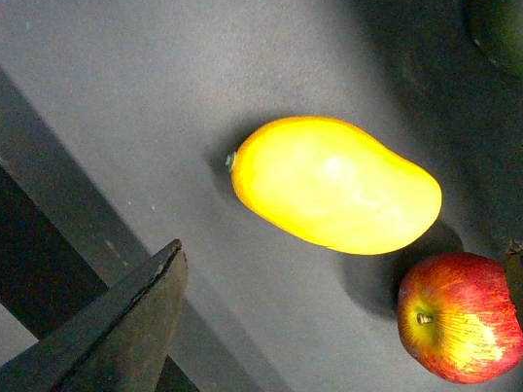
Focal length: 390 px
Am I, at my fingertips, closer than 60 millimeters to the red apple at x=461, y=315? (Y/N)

N

